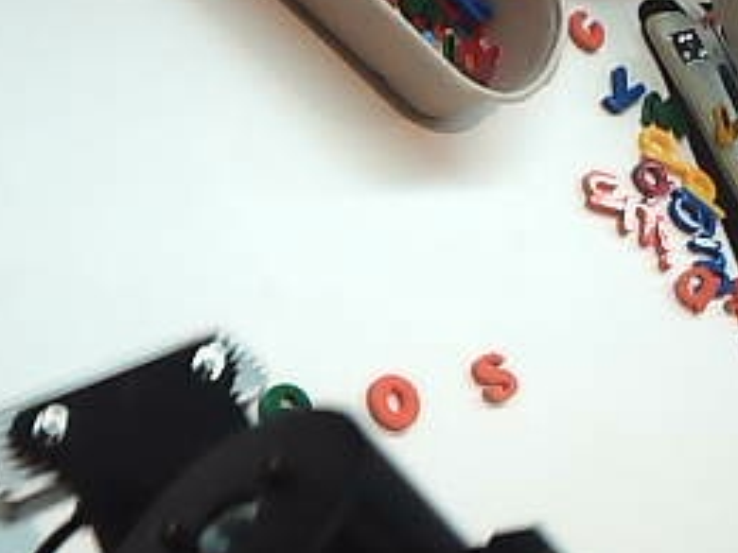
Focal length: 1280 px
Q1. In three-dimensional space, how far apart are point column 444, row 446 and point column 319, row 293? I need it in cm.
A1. 8.7

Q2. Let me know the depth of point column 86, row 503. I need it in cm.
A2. 29.4

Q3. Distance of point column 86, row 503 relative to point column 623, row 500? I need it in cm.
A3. 36.8

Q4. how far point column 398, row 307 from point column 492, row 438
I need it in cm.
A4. 7.3

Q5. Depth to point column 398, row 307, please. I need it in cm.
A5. 58.4

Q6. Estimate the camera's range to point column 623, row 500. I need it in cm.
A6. 60.7

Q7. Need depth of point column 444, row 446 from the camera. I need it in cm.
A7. 56.3

